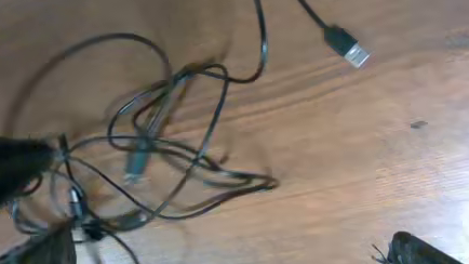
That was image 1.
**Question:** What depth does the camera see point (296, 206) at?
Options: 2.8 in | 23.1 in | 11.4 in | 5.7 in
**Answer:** 11.4 in

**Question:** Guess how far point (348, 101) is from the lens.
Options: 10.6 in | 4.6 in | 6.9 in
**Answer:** 10.6 in

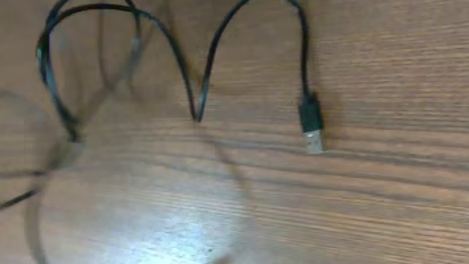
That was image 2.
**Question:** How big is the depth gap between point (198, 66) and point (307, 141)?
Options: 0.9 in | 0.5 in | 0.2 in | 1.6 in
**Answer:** 1.6 in

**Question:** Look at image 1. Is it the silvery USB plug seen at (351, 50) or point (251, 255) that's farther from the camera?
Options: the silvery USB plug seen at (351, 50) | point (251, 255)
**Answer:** point (251, 255)

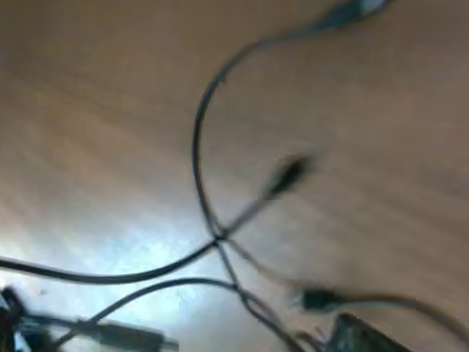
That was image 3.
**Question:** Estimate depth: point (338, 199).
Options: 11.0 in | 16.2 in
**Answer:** 11.0 in

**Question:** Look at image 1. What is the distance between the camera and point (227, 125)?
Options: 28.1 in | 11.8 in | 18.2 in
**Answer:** 11.8 in

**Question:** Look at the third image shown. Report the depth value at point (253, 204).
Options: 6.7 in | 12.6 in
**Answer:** 12.6 in

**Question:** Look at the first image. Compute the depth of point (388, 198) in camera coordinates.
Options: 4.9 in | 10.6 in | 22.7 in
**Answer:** 10.6 in

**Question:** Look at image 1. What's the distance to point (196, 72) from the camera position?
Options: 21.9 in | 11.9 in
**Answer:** 11.9 in

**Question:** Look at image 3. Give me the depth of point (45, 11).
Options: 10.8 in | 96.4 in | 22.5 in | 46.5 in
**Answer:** 22.5 in

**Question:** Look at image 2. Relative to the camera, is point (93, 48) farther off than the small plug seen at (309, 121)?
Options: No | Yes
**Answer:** Yes

